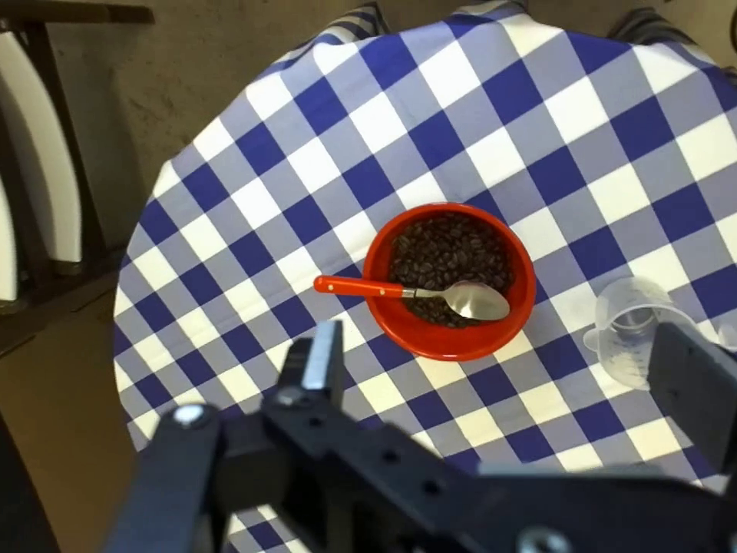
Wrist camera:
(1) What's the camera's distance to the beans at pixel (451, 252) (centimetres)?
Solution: 56.5
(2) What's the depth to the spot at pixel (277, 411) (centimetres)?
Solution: 11.1
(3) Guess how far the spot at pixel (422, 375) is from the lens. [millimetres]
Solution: 648
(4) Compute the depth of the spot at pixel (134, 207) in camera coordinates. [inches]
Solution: 65.1
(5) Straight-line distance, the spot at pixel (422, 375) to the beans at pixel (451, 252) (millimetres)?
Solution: 164
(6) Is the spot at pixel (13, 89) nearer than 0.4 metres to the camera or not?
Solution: no
